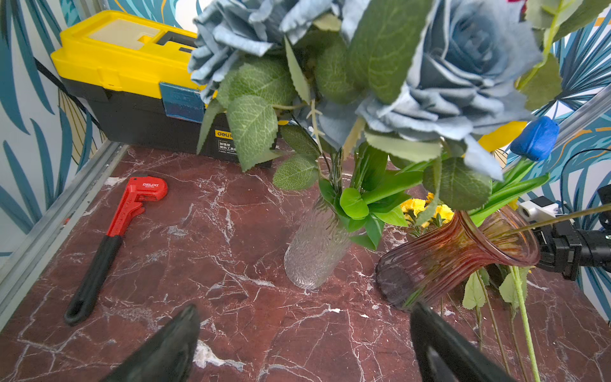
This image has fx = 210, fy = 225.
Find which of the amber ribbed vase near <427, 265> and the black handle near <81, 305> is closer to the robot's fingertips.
The amber ribbed vase
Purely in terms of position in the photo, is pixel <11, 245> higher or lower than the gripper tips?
Higher
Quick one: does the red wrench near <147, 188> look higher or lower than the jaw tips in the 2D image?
Higher
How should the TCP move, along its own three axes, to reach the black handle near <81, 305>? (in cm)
Left: 28.2 centimeters, down: 15.5 centimeters and forward: 11.7 centimeters
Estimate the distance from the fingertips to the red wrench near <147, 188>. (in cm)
39.4 centimeters
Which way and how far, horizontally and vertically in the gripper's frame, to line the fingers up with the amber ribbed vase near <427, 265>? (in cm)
Right: 18.5 centimeters and down: 15.2 centimeters
